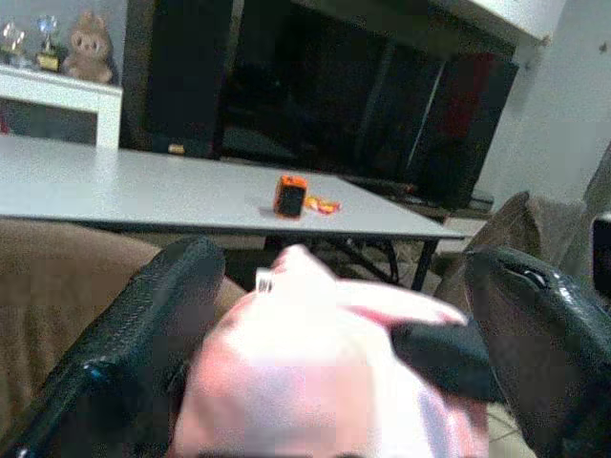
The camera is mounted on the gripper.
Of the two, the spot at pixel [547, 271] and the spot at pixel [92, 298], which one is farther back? spot at pixel [92, 298]
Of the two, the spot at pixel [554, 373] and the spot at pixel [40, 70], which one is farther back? spot at pixel [40, 70]
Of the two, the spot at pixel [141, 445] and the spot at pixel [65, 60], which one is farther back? spot at pixel [65, 60]
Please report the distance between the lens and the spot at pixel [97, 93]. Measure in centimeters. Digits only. 110.0
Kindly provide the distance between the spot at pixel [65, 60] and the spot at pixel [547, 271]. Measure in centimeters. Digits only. 145.5
